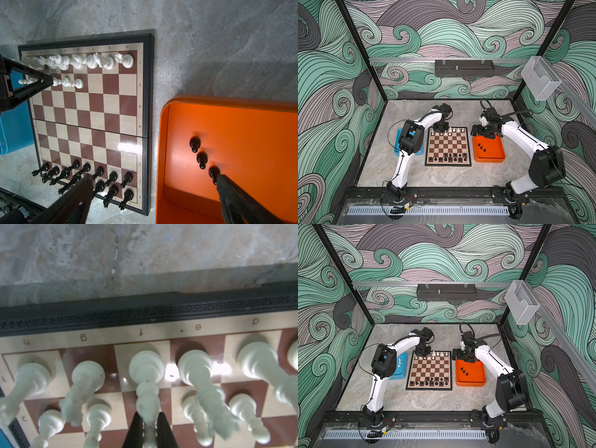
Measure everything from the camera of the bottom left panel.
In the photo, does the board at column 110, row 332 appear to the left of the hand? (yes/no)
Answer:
Yes
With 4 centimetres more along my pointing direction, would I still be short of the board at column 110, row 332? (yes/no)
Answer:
No
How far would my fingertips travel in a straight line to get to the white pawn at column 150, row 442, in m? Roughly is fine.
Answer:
About 0.02 metres straight-line.
